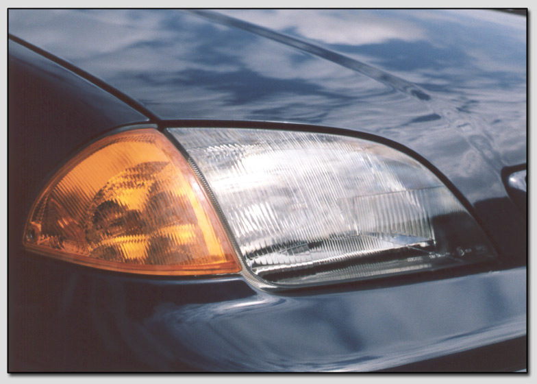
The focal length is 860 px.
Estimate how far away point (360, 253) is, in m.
0.890
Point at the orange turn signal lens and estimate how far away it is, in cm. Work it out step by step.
Position in the image: (130, 211)
Edge pixels: (40, 195), (222, 228)
Span in the image = √((222 - 40)² + (228 - 195)²) = 185 px
True span ≈ 18.5 cm
Depth = focal length · true span / span in the image = 860 · 18.5 / 185 = 86.0 cm
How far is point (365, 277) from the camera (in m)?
0.875
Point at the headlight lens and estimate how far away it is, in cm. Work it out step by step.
Position in the image: (330, 205)
Edge pixels: (174, 136), (492, 249)
Span in the image = √((492 - 174)² + (249 - 136)²) = 337 px
True span ≈ 34.8 cm
Depth = focal length · true span / span in the image = 860 · 34.8 / 337 = 88.8 cm
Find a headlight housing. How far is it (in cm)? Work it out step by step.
Position in the image: (253, 207)
Edge pixels: (38, 200), (479, 228)
Span in the image = √((479 - 38)² + (228 - 200)²) = 442 px
True span ≈ 44.9 cm
Depth = focal length · true span / span in the image = 860 · 44.9 / 442 = 87.4 cm
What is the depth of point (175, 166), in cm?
85.7
